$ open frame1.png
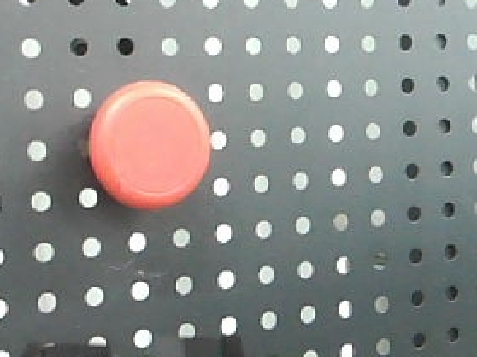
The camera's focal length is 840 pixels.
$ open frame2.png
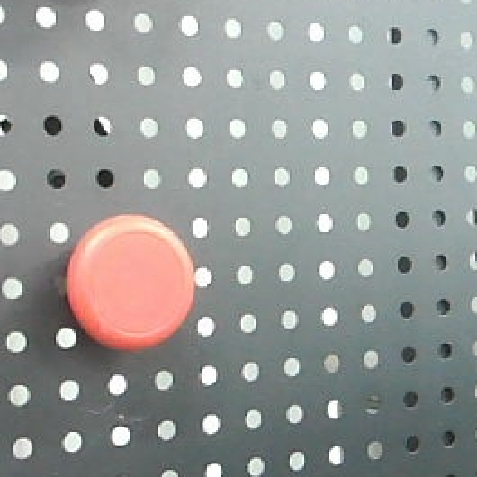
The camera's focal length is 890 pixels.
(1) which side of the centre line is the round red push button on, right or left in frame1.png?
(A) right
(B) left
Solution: B
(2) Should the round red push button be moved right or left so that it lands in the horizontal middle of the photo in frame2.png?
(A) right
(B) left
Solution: A
